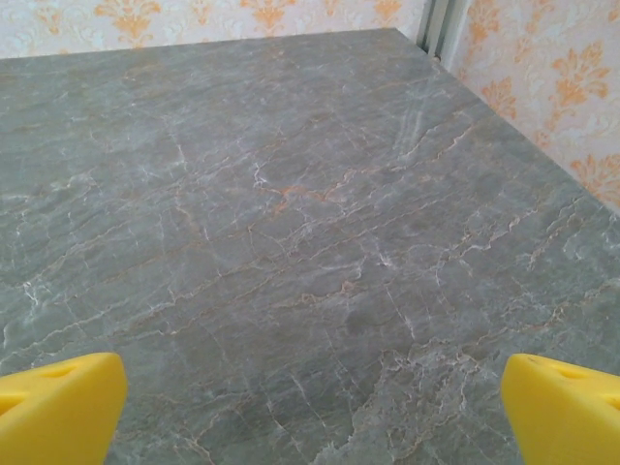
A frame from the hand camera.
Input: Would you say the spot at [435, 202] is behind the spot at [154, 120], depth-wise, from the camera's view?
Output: No.
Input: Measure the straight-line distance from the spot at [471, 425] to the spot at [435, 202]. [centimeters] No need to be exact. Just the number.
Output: 14
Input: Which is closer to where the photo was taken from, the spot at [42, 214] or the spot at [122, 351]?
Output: spot at [122, 351]
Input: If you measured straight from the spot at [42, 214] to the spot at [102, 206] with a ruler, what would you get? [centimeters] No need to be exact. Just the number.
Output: 3
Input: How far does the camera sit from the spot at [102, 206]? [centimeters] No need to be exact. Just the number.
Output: 24
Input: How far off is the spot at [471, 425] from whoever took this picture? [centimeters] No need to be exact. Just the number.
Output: 16
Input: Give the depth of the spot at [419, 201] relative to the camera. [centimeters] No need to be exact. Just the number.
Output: 25
